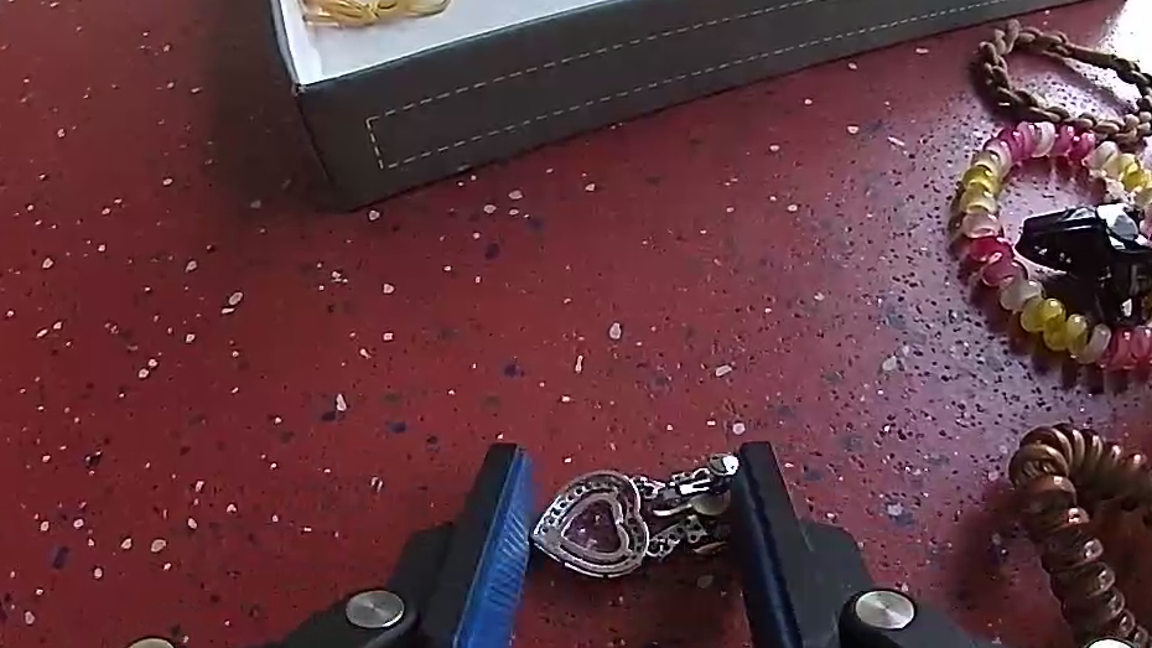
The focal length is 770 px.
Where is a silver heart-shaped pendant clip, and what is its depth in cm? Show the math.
Position in the image: (612, 519)
Opposite edges: (631, 475), (643, 565)
Apparent size = √((643 − 631)² + (565 − 475)²) = 91 px
Actual size ≈ 1.5 cm
Depth = focal length × actual size ÷ apparent size = 770 × 1.5 ÷ 91 = 12.7 cm
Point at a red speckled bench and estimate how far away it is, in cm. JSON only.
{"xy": [154, 364], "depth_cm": 14.5}
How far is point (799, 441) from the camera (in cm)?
13.5
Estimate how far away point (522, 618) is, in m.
0.116
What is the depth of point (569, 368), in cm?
14.4
